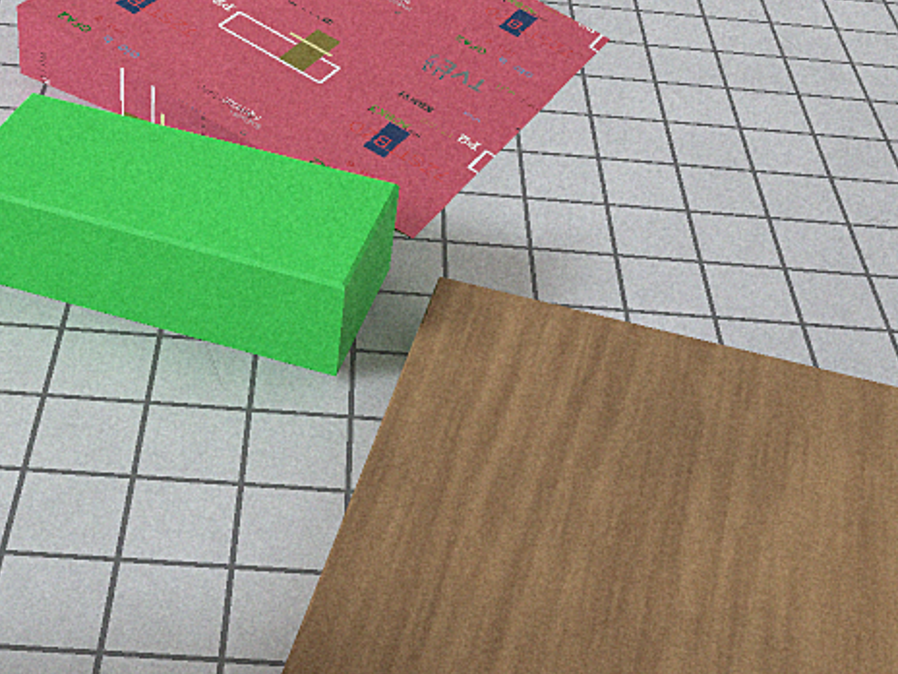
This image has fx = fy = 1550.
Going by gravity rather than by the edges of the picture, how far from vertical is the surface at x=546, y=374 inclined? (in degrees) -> roughly 90°
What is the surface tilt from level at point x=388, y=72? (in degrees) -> roughly 10°
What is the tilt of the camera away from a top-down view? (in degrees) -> roughly 50°
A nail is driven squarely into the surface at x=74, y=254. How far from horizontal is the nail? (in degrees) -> roughly 0°
